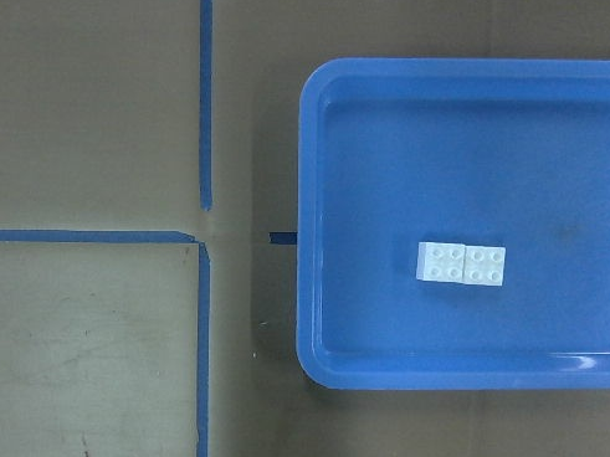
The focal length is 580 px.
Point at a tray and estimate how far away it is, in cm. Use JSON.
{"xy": [451, 150], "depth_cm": 48.9}
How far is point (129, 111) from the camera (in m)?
0.49
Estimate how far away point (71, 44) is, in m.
0.48
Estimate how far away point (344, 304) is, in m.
0.50
